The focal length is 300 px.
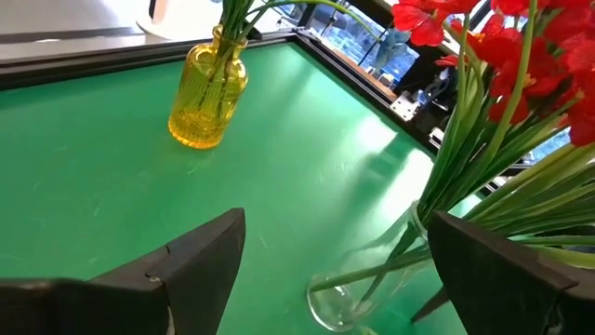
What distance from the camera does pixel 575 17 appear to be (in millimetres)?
124

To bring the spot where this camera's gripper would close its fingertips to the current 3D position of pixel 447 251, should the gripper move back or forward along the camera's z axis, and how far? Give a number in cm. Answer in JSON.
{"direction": "back", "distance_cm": 2.7}

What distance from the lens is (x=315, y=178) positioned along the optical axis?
432 mm

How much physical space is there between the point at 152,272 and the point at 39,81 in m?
0.374

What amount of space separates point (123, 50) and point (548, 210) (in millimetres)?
480

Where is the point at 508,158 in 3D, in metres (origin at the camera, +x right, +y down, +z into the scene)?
(0.117, -0.007, 0.168)

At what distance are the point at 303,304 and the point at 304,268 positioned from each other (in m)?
0.039

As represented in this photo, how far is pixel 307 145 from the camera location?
1.564 feet

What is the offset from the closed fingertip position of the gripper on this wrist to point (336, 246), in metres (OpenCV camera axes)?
(0.034, 0.071, 0.256)

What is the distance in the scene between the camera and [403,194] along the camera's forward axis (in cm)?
52.6

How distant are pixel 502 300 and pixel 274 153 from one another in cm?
37.5

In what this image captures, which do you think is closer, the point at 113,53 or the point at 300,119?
the point at 113,53

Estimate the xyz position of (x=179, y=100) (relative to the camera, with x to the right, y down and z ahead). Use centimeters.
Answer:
(-12.8, -7.5, 31.9)

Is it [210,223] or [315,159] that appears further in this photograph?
[315,159]

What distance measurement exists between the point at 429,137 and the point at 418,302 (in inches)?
17.11

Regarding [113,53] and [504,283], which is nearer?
[504,283]

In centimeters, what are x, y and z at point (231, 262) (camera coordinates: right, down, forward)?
(-2.1, 2.8, 9.3)

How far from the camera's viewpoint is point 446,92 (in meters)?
0.675

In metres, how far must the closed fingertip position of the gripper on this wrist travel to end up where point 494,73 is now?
0.118

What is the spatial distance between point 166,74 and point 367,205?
34.7cm

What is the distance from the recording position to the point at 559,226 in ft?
0.538

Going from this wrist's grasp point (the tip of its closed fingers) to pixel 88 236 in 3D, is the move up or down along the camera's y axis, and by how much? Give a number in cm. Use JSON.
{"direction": "down", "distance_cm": 3.4}

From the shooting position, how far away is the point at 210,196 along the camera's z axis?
12.74 inches

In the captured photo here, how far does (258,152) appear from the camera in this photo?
41.0 cm

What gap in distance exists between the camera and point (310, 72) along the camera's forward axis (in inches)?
27.06

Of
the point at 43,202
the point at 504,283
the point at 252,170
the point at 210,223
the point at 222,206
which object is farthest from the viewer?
the point at 252,170

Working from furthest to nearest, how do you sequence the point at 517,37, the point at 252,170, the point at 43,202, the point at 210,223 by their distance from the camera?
the point at 252,170 > the point at 43,202 > the point at 517,37 > the point at 210,223
